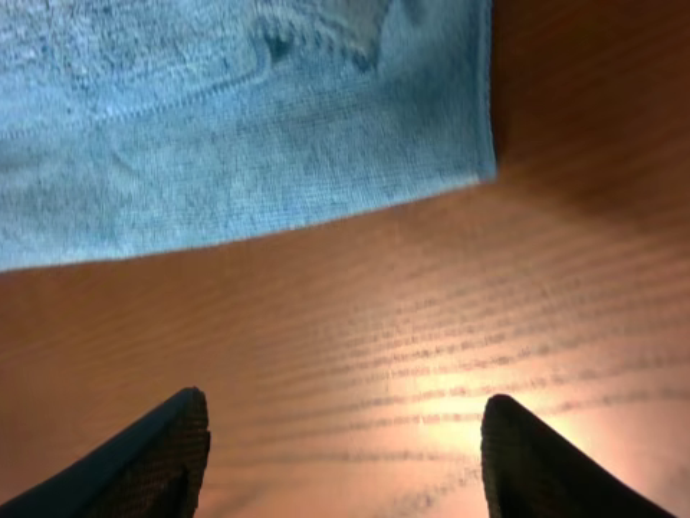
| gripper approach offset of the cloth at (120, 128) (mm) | 113 |
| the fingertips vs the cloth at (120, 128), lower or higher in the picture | lower |
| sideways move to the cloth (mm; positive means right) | -88 |
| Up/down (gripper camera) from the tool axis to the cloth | up |
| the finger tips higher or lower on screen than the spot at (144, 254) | lower |
